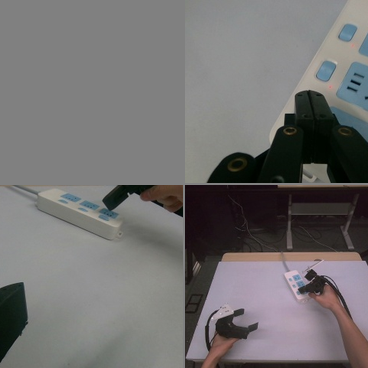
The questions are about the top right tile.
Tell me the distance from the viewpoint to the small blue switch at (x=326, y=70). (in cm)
About 13.7 centimetres
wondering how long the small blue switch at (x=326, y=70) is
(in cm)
About 1.8 centimetres
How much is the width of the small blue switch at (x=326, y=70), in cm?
About 1.1 centimetres
